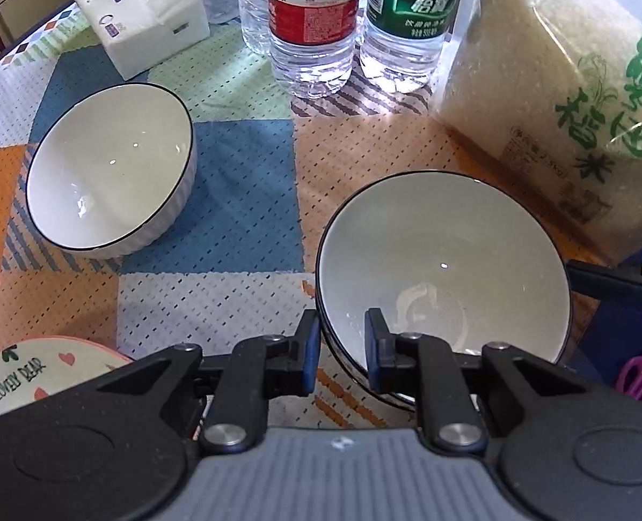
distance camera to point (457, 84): 25 centimetres.
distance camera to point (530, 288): 16 centimetres.
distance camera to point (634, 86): 15 centimetres.
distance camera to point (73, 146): 23 centimetres.
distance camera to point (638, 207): 19 centimetres.
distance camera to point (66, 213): 22 centimetres.
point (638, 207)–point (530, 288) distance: 11 centimetres.
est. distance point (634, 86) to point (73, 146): 34 centimetres.
